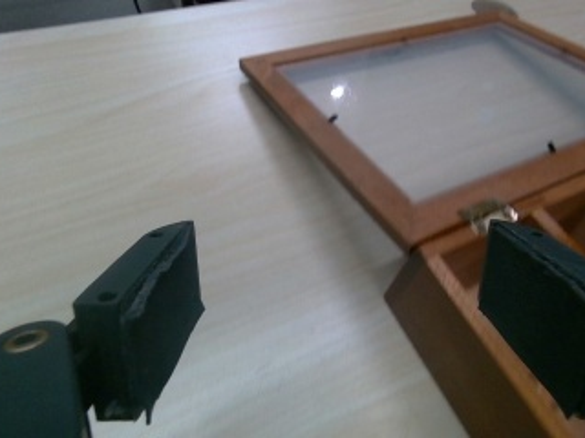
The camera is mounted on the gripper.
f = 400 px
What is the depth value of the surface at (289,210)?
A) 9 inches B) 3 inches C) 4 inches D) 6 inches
A)
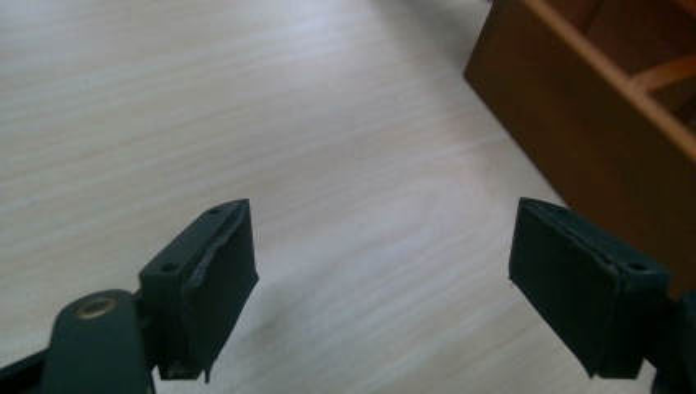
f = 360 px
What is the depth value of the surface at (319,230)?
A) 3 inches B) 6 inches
B)
